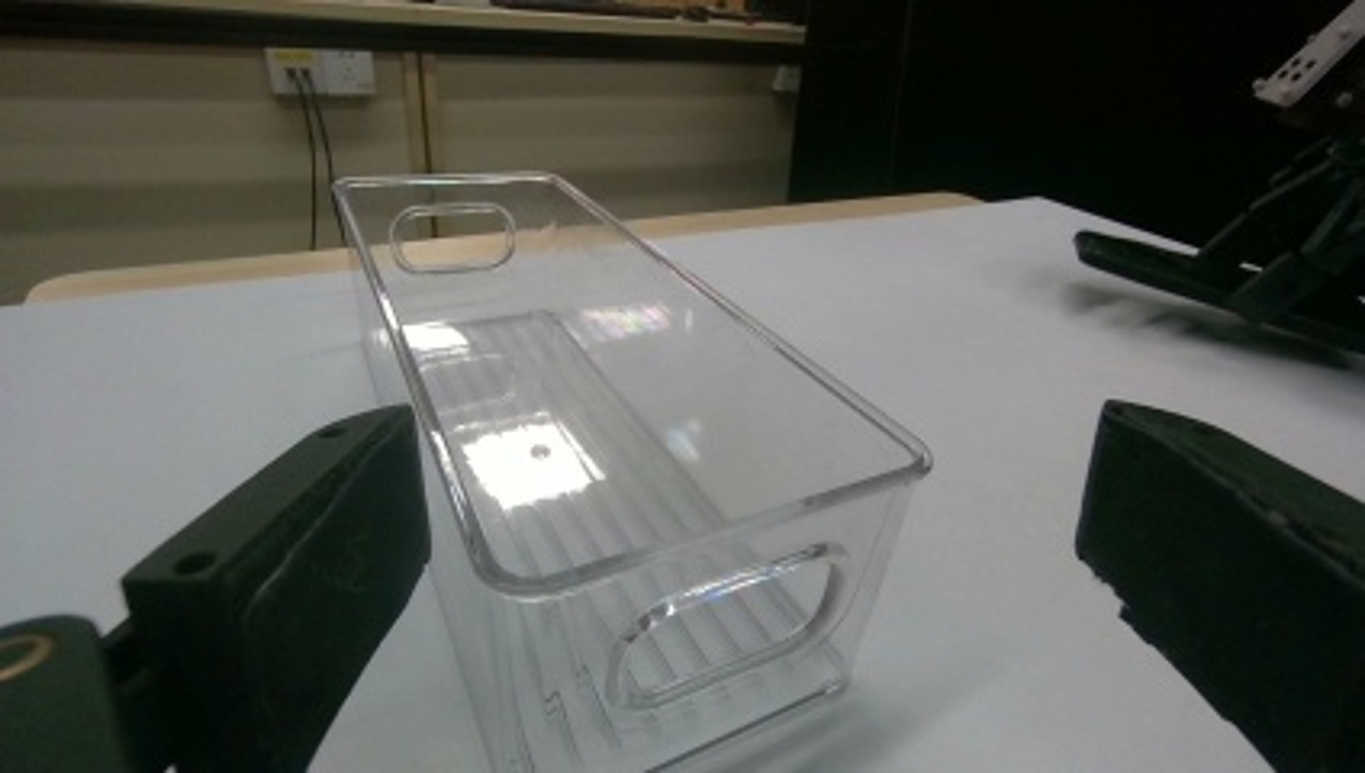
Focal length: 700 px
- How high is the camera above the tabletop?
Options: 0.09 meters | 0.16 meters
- 0.16 meters
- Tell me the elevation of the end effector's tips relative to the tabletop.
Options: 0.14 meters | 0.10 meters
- 0.10 meters
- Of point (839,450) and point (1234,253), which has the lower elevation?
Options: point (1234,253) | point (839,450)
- point (1234,253)
